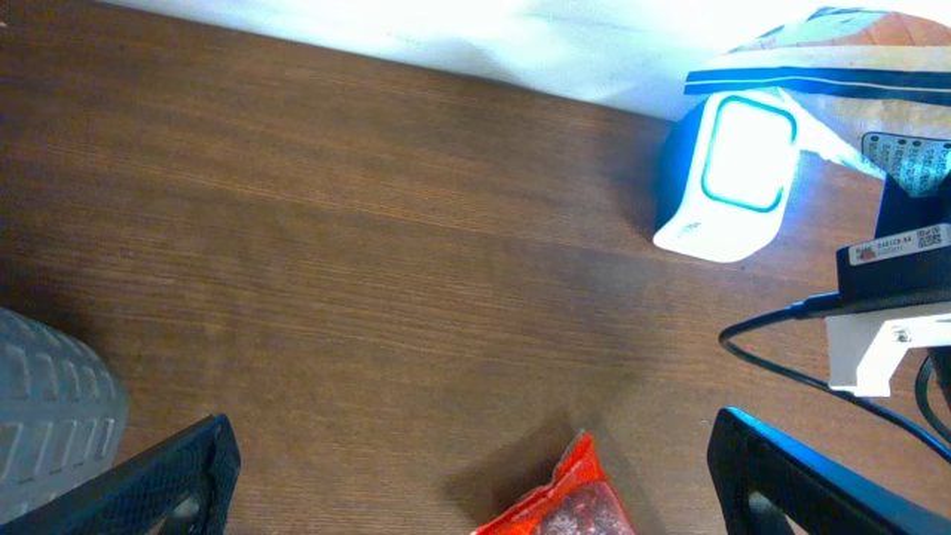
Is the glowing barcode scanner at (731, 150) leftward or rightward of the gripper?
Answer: Right
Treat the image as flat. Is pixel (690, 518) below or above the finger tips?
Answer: Below
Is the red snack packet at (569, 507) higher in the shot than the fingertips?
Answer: No
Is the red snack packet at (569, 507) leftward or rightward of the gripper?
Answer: Right
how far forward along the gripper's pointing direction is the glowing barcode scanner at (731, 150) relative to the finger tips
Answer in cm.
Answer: 31.9 centimeters
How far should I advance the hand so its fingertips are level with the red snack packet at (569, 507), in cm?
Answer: 15.4 centimeters
